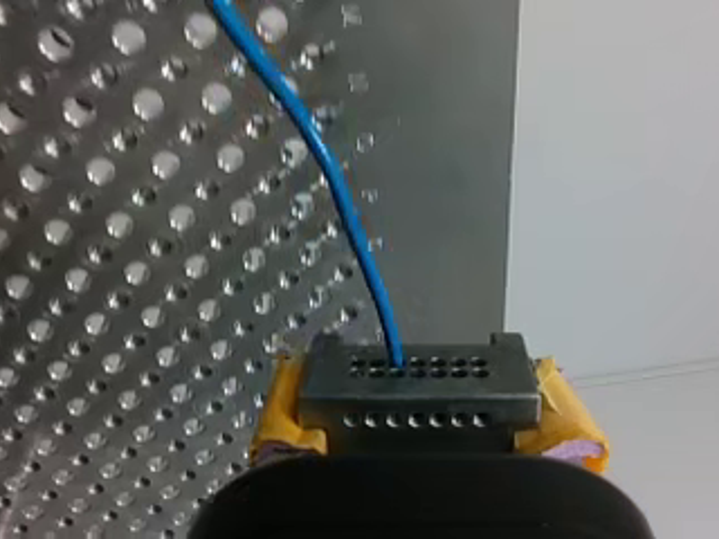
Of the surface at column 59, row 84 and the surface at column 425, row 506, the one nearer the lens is the surface at column 425, row 506.
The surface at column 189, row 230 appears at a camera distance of 23 cm.
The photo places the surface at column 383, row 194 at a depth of 23 cm.
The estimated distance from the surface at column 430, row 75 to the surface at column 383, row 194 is 4 cm.
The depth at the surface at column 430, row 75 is 21 cm.
